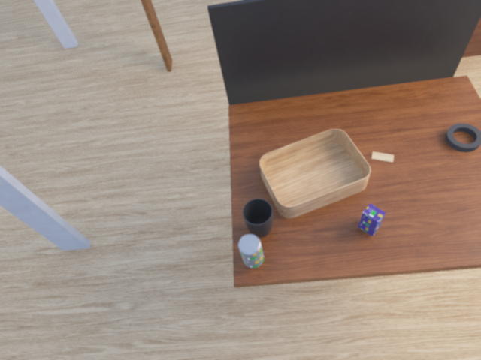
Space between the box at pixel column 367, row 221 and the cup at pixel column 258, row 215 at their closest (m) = 0.27
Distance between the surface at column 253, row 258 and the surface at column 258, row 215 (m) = 0.19
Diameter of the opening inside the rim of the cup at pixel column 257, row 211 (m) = 0.09
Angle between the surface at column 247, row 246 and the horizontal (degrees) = 0
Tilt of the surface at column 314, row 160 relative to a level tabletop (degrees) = 0
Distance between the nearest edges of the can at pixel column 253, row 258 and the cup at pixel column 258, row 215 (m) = 0.03
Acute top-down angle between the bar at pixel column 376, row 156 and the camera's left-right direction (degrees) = 18
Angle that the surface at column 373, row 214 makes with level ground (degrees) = 1
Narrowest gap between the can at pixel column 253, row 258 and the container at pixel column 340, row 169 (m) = 0.14
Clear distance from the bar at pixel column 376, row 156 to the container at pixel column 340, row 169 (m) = 0.06
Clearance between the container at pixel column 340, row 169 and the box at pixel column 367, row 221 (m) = 0.09
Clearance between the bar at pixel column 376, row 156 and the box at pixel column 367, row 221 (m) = 0.24
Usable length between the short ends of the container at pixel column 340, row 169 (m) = 0.32
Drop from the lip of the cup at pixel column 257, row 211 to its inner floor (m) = 0.11
